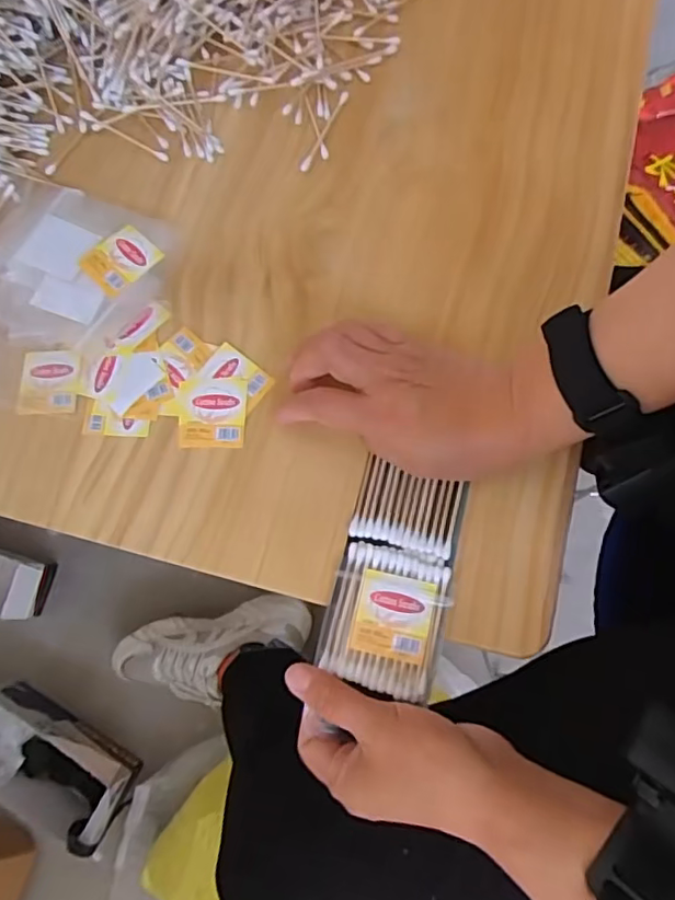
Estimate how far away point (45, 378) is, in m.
0.391
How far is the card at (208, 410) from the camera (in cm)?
37.9
